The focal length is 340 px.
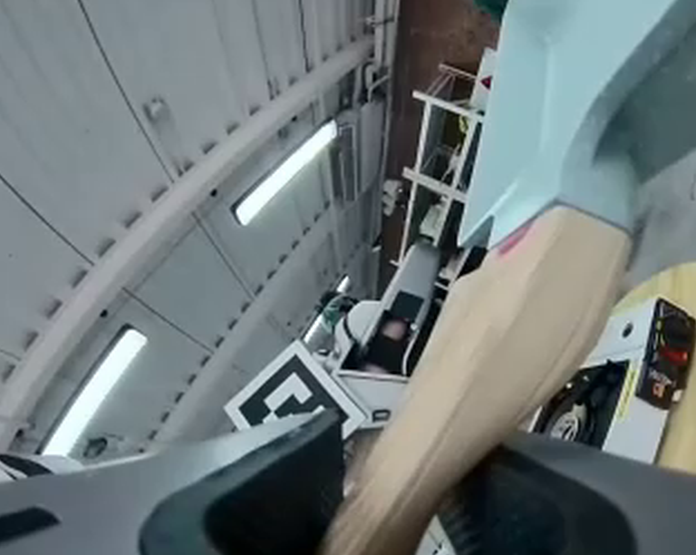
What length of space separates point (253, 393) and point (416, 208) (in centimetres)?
403.4

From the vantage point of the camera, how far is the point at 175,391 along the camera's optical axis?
331.7 cm

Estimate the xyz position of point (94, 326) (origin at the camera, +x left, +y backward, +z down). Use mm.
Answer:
(1763, -2079, 358)

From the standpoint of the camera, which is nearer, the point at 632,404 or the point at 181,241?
the point at 632,404

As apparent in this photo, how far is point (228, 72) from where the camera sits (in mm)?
2050

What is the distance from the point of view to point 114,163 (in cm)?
170.1

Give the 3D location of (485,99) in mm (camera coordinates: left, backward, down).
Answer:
(-1096, -2355, -1454)

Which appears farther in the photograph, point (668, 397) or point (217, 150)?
point (217, 150)

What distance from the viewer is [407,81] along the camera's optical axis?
3320 millimetres

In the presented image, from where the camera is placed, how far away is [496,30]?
2365 mm

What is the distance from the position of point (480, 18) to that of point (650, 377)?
10.827 feet

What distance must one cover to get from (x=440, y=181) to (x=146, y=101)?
283.9 centimetres

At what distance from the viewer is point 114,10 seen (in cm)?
119.5

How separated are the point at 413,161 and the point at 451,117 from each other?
3.115 feet

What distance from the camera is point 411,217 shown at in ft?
13.523

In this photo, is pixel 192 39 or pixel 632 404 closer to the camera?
pixel 632 404

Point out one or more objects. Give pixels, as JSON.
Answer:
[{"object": "handle", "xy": [496, 342]}]

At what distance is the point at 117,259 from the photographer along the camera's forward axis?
1917 mm
